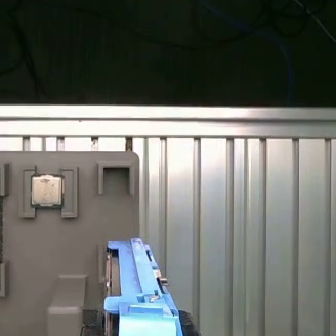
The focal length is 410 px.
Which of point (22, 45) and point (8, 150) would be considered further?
point (22, 45)

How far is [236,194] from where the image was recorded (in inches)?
19.48

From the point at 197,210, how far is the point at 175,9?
3.354ft

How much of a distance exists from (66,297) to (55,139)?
184 mm

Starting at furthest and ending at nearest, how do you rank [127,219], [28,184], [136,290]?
[127,219], [28,184], [136,290]

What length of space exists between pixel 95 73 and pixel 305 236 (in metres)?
0.962

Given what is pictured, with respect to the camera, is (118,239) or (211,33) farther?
(211,33)

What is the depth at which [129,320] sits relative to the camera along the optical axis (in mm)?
127

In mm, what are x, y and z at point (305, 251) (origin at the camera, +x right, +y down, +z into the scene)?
(164, 101, 509)

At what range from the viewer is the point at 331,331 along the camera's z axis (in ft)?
1.685

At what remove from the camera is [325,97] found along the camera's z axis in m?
1.425

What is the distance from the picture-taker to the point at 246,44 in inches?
54.23

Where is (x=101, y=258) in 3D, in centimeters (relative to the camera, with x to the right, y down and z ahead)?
(-7.5, 10.3, 45.4)

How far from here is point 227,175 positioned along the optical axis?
493mm

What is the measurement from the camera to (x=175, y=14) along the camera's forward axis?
1338mm

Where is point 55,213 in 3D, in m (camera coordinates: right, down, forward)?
(-0.127, 0.052, 0.447)

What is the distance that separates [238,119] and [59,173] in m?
0.219

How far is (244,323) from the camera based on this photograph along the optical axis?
1.626 feet

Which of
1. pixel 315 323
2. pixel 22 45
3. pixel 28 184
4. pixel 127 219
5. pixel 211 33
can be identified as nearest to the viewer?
pixel 28 184

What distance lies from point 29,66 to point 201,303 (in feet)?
3.396

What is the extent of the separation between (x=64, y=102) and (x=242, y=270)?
3.114ft

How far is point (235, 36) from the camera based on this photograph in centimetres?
137.1

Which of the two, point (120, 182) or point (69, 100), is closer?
point (120, 182)
